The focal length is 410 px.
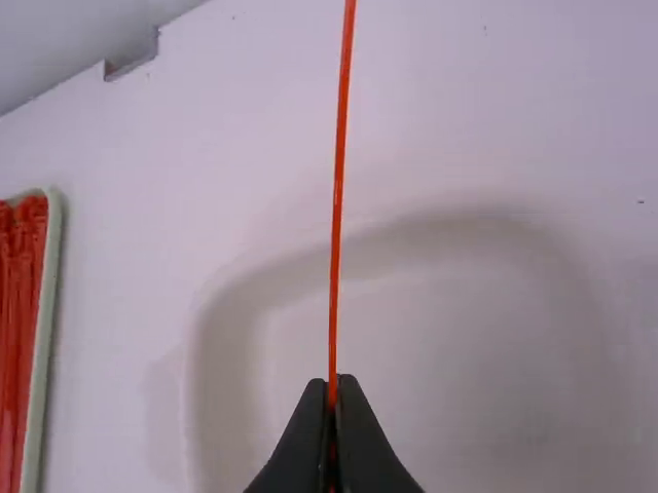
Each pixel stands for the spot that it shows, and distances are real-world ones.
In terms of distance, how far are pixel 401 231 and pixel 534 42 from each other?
5.16 inches

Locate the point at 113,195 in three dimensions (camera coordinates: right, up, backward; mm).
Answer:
(-173, 44, -320)

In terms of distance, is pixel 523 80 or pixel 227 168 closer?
pixel 523 80

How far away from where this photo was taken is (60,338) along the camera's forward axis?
0.302 meters

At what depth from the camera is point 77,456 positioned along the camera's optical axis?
267 millimetres

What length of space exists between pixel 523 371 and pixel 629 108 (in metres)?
0.132

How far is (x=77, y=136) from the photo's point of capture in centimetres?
36.1

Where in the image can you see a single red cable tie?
[338, 205]

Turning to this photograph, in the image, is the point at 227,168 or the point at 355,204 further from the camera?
the point at 227,168

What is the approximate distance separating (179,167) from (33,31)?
0.724 ft

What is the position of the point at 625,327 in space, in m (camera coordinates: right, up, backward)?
(0.100, -0.026, -0.135)

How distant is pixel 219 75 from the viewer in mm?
306

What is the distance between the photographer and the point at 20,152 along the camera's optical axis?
1.290 ft

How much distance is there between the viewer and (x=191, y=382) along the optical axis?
199 mm

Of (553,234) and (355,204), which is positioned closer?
(553,234)

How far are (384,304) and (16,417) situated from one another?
0.280 metres

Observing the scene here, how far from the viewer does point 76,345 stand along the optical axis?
294mm

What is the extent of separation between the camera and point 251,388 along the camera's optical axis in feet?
0.735
